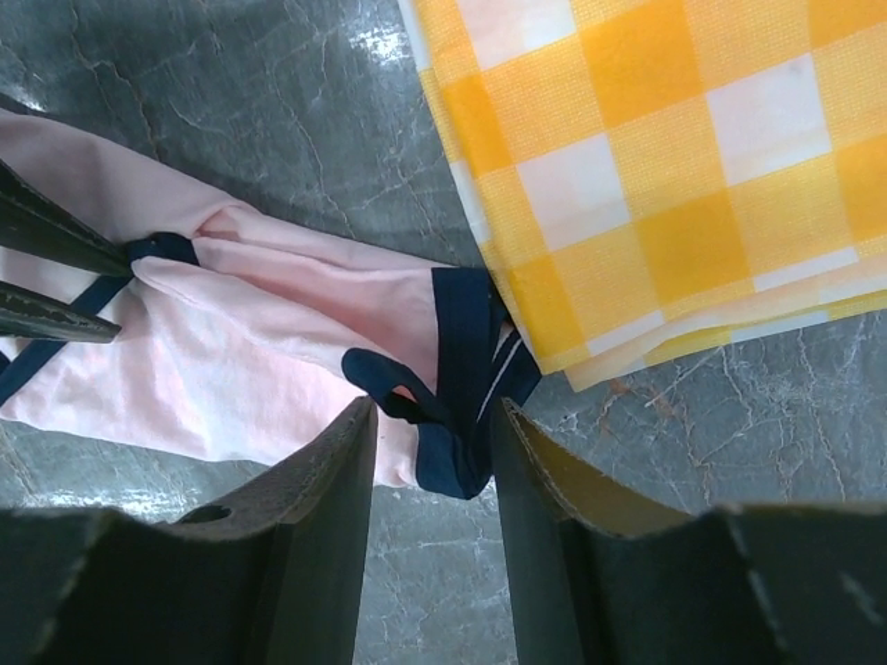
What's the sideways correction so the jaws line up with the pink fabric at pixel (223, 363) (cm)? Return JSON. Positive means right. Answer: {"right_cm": -6.6}
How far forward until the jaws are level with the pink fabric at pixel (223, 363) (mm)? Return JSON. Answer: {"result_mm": 23}
